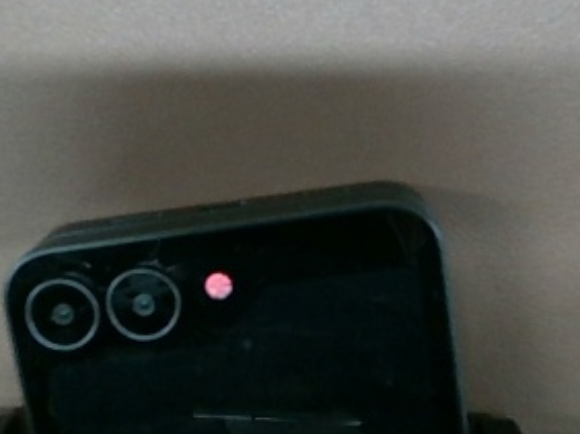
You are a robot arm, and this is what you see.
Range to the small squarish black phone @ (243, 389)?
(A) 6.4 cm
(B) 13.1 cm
(B) 13.1 cm
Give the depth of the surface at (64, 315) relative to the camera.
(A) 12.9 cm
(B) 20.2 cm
(A) 12.9 cm
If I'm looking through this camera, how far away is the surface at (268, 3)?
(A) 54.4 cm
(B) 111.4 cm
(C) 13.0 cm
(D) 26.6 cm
(C) 13.0 cm
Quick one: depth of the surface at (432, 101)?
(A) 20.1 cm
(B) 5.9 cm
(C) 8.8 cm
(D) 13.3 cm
(D) 13.3 cm
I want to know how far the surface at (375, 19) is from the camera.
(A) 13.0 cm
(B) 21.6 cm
(A) 13.0 cm
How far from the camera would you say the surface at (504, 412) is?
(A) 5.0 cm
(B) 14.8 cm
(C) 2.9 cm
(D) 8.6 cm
(B) 14.8 cm
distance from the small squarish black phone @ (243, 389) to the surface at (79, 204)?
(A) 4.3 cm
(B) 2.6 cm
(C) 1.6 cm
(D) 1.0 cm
(A) 4.3 cm
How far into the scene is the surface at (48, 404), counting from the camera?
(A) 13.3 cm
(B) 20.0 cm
(A) 13.3 cm
